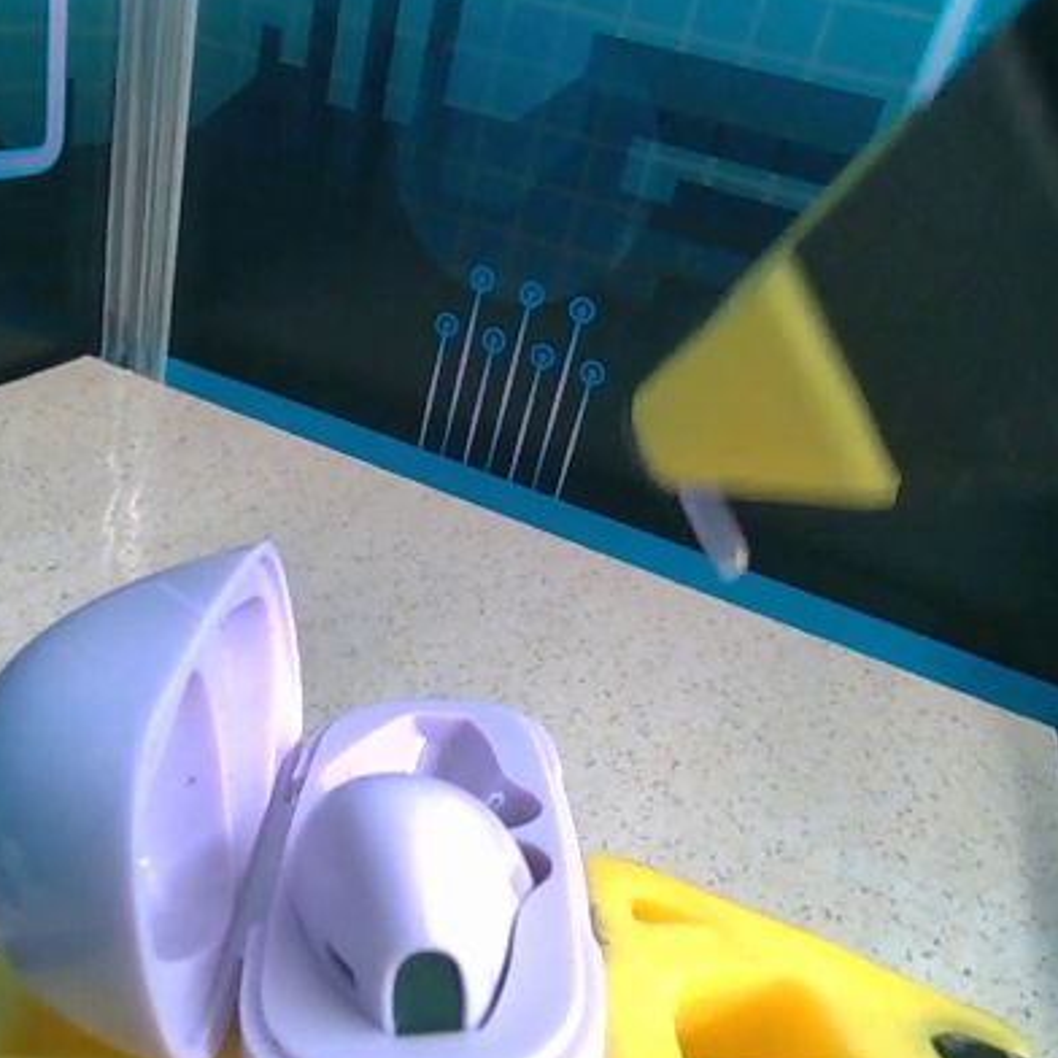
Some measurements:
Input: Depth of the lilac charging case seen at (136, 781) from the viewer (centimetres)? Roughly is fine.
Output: 5 cm
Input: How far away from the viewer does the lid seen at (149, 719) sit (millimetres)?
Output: 56 mm
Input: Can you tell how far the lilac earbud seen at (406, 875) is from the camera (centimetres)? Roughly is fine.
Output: 5 cm
